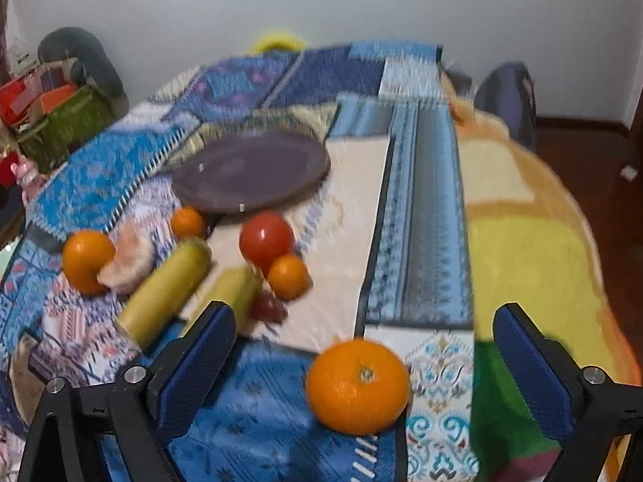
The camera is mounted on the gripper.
Edge to edge, the tomato located at [265, 239] spans 47 mm.
Looking at the plate located at [245, 171] and the tomato located at [265, 239], the one further back is the plate.
A string stretched from the plate located at [245, 171] to the tomato located at [265, 239] would measure 170 mm.
